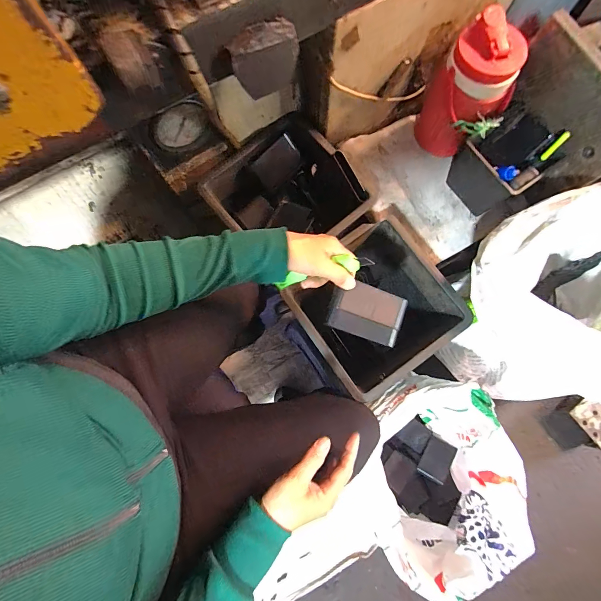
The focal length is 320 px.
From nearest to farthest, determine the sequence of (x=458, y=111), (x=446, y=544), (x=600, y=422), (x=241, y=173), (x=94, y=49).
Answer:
(x=94, y=49) < (x=458, y=111) < (x=241, y=173) < (x=446, y=544) < (x=600, y=422)

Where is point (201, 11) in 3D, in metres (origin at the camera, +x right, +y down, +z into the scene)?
(-0.107, -0.311, 0.345)

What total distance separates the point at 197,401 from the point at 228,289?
19.9 cm

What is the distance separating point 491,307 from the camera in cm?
59.5

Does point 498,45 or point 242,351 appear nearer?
point 498,45

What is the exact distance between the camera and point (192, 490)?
1.418ft

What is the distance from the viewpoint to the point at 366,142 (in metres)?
0.702

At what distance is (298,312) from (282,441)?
0.217 meters

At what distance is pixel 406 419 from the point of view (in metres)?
0.657

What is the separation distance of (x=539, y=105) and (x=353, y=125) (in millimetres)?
327

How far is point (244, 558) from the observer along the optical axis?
13.32 inches

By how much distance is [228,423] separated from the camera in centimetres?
49.5

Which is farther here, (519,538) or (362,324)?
(519,538)

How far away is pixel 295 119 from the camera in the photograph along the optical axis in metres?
0.642

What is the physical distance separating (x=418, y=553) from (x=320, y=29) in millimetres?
957

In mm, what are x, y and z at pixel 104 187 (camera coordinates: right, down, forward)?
(-470, -271, 769)

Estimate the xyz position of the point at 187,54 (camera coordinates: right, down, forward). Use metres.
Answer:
(-0.124, -0.270, 0.351)

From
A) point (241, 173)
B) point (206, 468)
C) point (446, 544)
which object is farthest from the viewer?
point (446, 544)

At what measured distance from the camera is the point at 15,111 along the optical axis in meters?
0.289

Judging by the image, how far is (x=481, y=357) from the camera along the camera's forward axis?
30.57 inches

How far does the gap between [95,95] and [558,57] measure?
0.665m

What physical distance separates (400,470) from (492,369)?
37.1 centimetres
